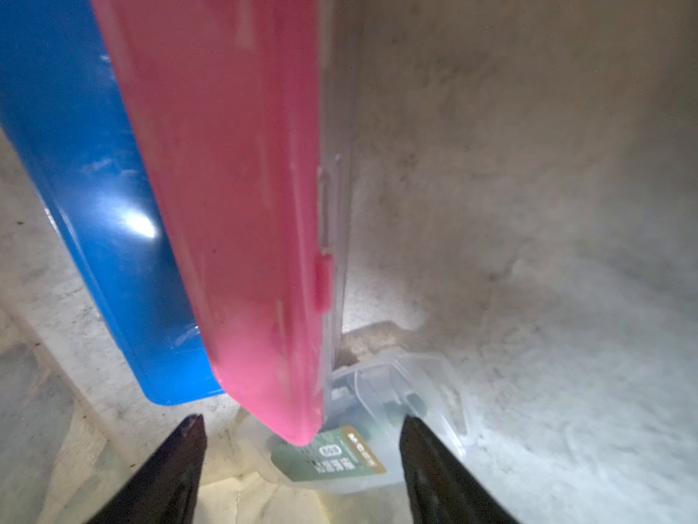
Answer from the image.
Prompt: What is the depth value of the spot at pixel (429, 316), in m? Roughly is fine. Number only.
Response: 0.11

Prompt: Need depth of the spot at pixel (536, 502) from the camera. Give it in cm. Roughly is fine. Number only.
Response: 12

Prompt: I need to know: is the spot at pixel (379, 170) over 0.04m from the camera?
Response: yes

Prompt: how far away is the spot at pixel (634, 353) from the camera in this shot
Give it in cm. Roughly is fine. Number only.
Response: 9

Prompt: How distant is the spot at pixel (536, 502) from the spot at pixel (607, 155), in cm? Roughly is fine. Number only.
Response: 12

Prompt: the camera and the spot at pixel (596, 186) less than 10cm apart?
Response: yes

